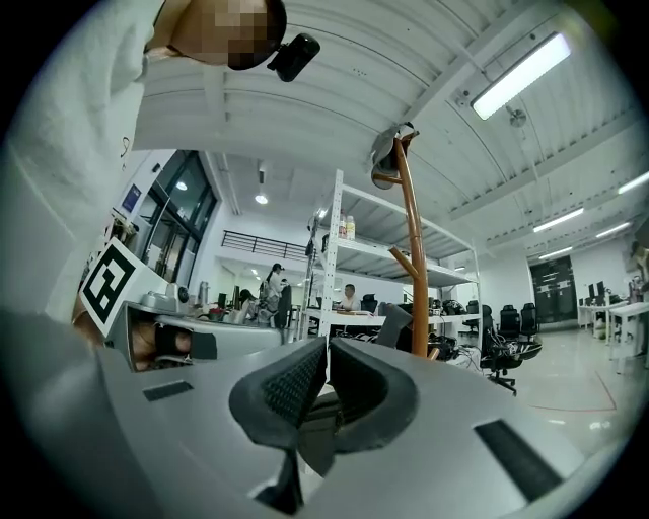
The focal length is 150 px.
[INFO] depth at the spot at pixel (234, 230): 5.67 m
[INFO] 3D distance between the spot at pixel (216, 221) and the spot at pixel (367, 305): 5.96 m
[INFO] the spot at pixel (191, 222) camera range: 3.78 m
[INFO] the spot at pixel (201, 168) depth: 3.52 m
